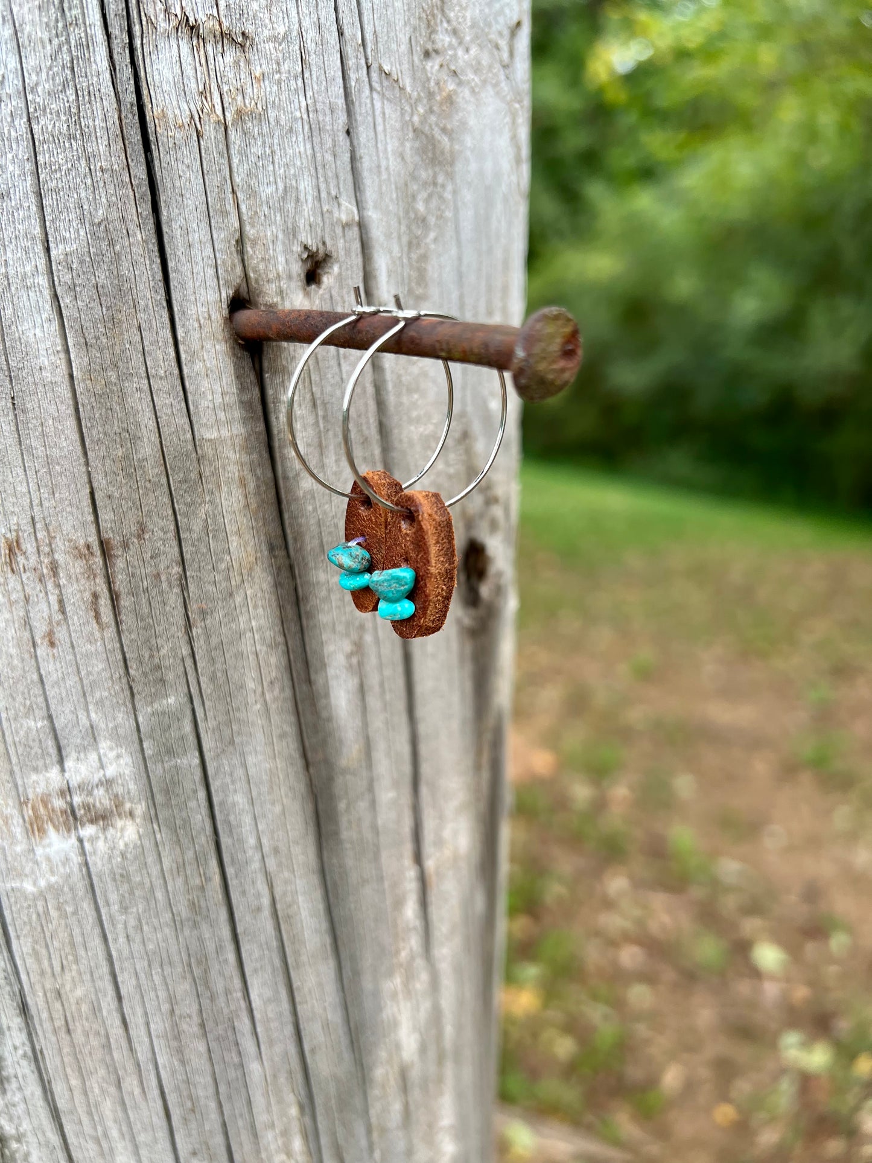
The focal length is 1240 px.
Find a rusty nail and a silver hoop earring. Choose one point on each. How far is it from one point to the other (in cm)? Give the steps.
Rusty nail: at (440, 341), depth ≈ 18.5 cm
Silver hoop earring: at (392, 512), depth ≈ 20.2 cm
Gap across the image ≈ 2.6 cm
Depth gap = 20.2 - 18.5 = 1.7 cm
Distance = sqrt(gap across the image^2 + depth gap^2) = sqrt(2.6^2 + 1.7^2) = 3.1 cm
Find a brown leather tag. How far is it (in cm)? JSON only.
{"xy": [425, 559], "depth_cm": 19.8}
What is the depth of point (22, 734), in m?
0.207
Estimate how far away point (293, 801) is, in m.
0.238
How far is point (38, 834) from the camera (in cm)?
21.2
